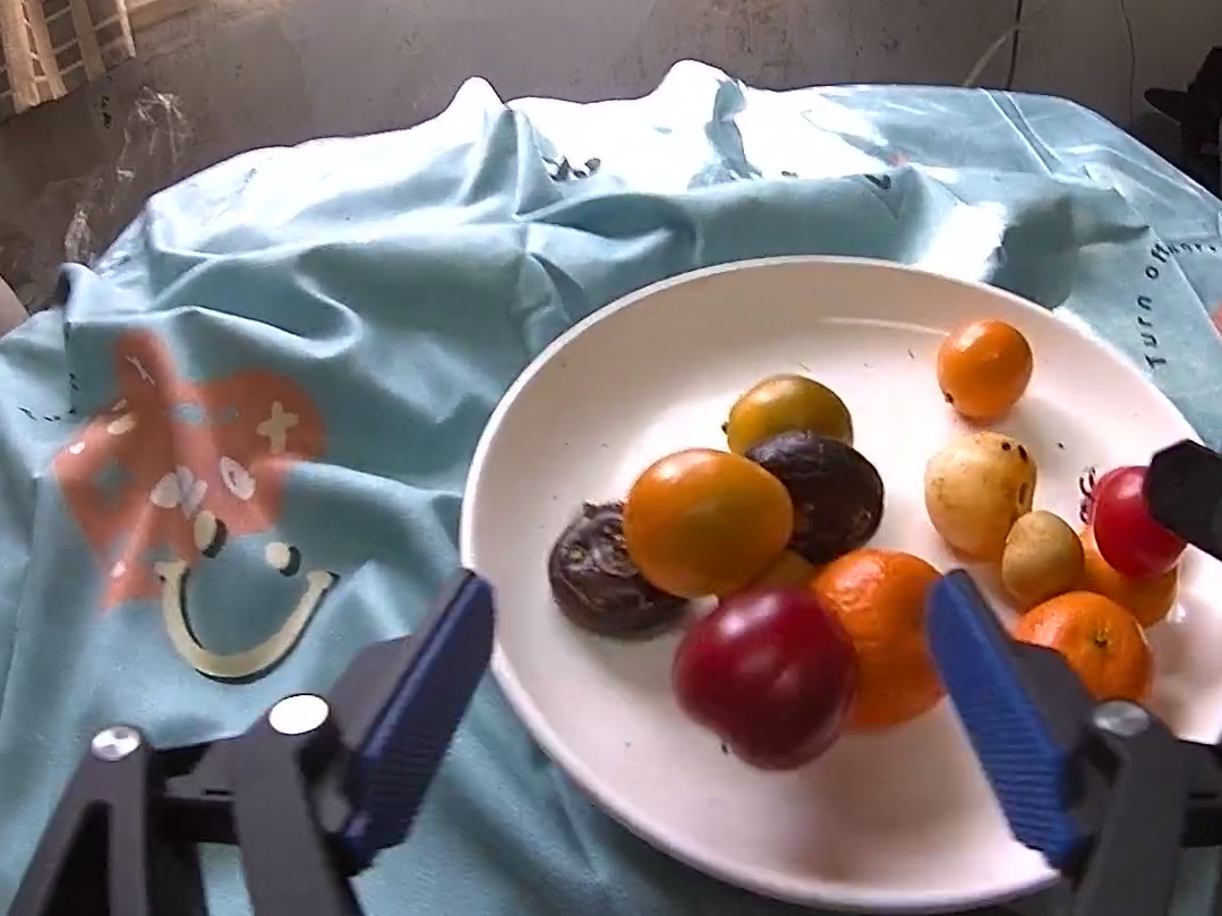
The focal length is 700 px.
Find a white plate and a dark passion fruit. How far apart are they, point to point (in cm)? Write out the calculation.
White plate: pixel (893, 821), depth ≈ 14.7 cm
Dark passion fruit: pixel (597, 585), depth ≈ 18.2 cm
Offset in the image plane ≈ 9.5 cm
Depth offset = 18.2 - 14.7 = 3.5 cm
Straight-line distance = √(offset in the image plane² + depth offset²) = √(9.5² + 3.5²) = 10.1 cm
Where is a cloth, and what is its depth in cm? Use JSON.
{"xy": [296, 345], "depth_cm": 24.2}
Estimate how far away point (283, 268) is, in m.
0.266
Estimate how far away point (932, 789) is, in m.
0.154
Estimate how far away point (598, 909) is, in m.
0.123
